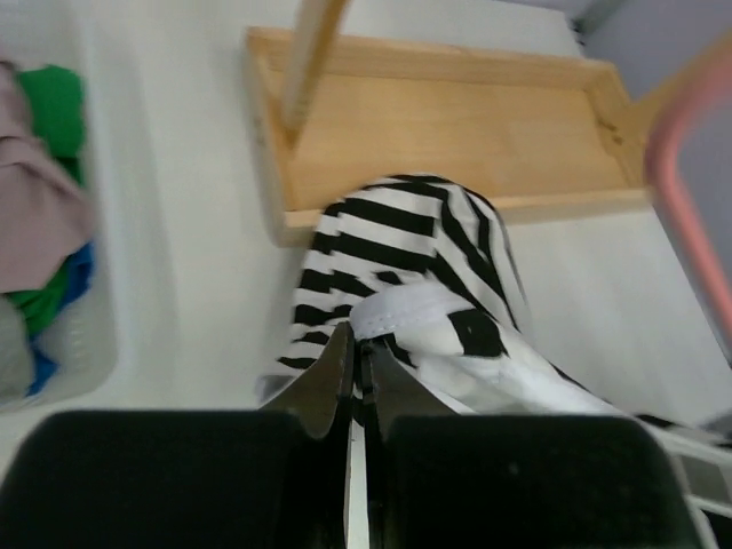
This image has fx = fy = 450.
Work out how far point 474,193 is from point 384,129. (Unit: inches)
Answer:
Roughly 5.6in
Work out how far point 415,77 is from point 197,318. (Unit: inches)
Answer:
Roughly 16.6in
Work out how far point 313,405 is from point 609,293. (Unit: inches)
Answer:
Roughly 24.2in
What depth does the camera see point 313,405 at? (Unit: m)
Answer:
Roughly 0.081m
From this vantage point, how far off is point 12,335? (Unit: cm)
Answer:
Roughly 29.2cm
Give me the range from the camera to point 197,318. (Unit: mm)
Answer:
Roughly 402mm
